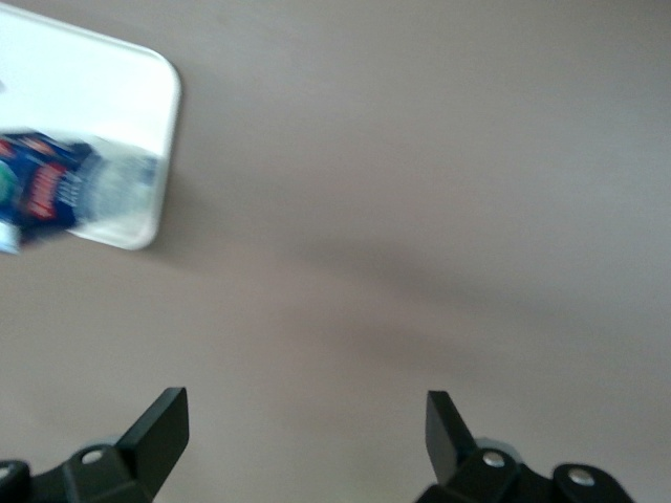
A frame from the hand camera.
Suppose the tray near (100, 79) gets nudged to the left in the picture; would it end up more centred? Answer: no
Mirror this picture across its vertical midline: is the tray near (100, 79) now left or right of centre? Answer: right
